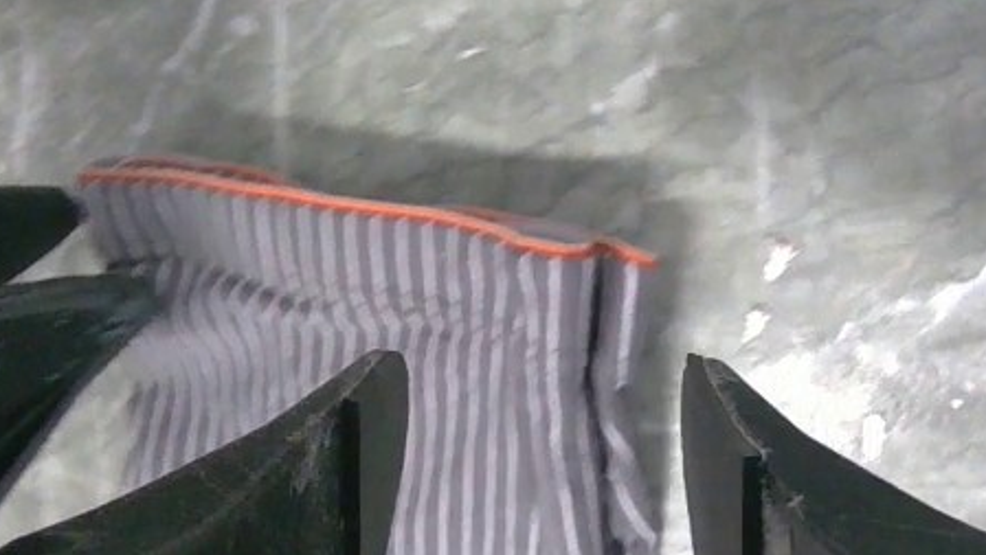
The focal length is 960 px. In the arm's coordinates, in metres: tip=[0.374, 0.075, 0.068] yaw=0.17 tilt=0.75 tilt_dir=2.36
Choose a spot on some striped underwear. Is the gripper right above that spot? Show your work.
Striped underwear: at (308, 277)
Going straight down, the gripper lands at: (689, 276)
Error right in the image: about -0.094 m
Error up in the image: about -0.010 m
Image right, in the arm's axes = (cos(yaw), sin(yaw)) = (cos(0.17), sin(0.17)) = (0.986, 0.169)
Image up, in the arm's axes = (-sin(yaw), cos(yaw)) = (-0.169, 0.986)
Move = error right * image right + error up * image up = -0.094 * (0.986, 0.169) + (-0.010) * (-0.169, 0.986) = (-0.091, -0.026) m
New position = tip + move = (0.374, 0.075) + (-0.091, -0.026) = (0.283, 0.049) m
Length of the move = sqrt((-0.091)^2 + (-0.026)^2) = 0.095 m
Lined up (within 0.02 m)? 0.095 >= 0.02, so no
